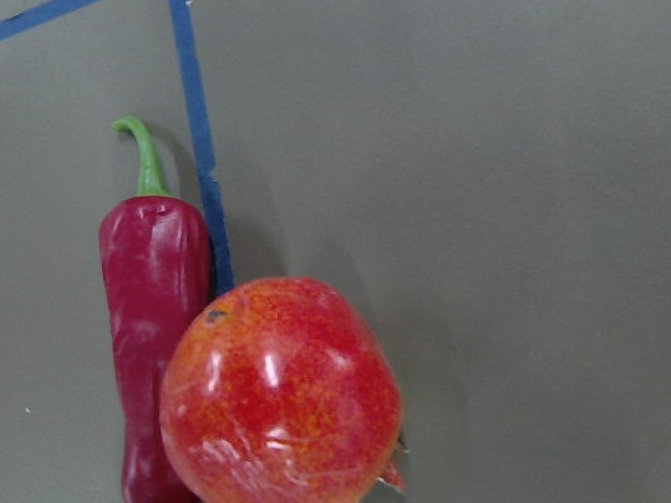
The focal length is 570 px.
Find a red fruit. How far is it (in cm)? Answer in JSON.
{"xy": [280, 408], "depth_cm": 16.2}
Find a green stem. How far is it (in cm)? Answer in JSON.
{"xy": [150, 178], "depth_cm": 24.7}
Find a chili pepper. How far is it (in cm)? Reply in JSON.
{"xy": [152, 235], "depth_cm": 22.8}
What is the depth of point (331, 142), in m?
0.241
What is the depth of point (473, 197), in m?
0.222
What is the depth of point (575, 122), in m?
0.213
